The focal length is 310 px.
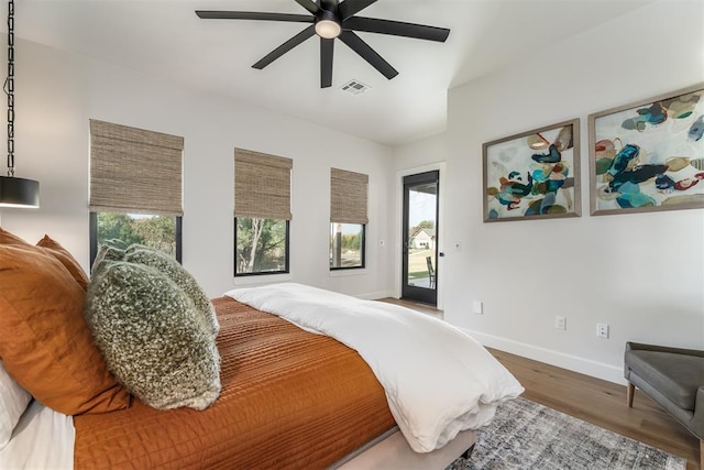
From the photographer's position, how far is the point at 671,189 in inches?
84.0

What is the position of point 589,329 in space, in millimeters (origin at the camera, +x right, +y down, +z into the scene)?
(1915, 764, 2504)

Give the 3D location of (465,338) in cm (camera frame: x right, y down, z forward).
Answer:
(52, 48, 143)

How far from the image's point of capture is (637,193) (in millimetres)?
2264

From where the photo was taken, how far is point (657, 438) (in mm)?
1689

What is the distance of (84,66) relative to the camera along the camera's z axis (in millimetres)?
2787

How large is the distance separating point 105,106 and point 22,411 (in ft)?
10.0

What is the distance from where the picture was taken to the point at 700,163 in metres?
2.03

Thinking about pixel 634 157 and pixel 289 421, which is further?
pixel 634 157

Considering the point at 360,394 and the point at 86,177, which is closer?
the point at 360,394

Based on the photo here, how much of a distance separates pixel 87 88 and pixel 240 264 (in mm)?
2219

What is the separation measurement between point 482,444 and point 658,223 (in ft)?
6.46

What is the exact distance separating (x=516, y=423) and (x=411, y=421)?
1.15 metres

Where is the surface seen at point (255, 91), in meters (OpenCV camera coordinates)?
(-1.08, -1.60, 3.47)

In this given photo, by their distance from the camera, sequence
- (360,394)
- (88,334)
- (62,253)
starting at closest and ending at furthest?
(88,334) < (360,394) < (62,253)

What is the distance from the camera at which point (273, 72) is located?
9.96 ft

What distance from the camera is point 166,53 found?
107 inches

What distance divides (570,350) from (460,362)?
2.01m

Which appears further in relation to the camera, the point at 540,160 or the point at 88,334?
the point at 540,160

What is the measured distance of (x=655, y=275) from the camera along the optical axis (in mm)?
2199

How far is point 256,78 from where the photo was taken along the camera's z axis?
3168 mm

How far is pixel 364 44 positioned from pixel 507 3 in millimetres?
1083

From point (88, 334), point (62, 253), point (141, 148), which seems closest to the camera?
point (88, 334)
